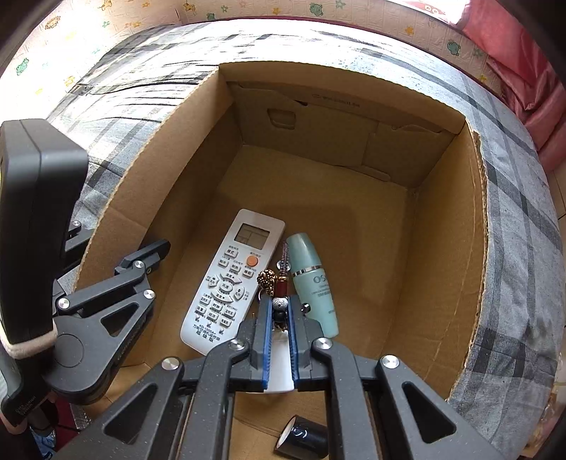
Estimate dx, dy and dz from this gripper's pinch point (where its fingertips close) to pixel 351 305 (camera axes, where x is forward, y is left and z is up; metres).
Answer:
(0.048, -0.061, -0.016)

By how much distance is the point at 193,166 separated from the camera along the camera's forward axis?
0.565 feet

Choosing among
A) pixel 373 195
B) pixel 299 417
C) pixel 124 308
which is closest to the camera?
pixel 124 308

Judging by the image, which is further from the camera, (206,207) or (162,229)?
(206,207)

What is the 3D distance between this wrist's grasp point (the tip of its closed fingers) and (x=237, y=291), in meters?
0.052

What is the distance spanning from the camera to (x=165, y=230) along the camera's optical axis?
0.549 ft

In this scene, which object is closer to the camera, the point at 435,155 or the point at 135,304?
the point at 135,304

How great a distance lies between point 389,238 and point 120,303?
0.727ft

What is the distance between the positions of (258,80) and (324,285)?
0.603ft

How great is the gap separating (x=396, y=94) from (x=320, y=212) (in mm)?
132

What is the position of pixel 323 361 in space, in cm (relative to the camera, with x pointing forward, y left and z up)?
(7.1, -1.6, -4.2)

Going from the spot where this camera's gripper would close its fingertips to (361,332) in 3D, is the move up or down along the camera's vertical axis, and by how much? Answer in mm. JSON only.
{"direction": "down", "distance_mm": 39}

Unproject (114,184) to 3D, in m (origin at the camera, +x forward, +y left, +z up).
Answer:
(0.250, 0.250, 0.092)

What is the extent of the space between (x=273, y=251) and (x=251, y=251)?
0.061 ft

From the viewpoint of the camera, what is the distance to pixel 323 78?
5.15 inches

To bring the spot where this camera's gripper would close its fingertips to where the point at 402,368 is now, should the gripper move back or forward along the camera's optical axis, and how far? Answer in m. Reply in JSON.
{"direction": "back", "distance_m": 0.071}

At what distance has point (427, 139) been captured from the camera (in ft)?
0.440

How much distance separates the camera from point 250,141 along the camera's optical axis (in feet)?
0.774

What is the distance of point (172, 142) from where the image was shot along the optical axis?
135 mm

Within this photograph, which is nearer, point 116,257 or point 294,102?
point 116,257

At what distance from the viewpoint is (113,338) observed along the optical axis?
75mm

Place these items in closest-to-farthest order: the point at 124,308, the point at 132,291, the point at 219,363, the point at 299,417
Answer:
the point at 219,363 → the point at 124,308 → the point at 132,291 → the point at 299,417

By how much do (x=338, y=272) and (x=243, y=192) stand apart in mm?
125

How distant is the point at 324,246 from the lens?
0.645 ft

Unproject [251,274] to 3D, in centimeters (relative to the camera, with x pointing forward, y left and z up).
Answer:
(17.5, 2.2, -2.3)

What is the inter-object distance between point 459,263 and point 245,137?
0.795 ft

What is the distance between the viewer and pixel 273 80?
0.147 m
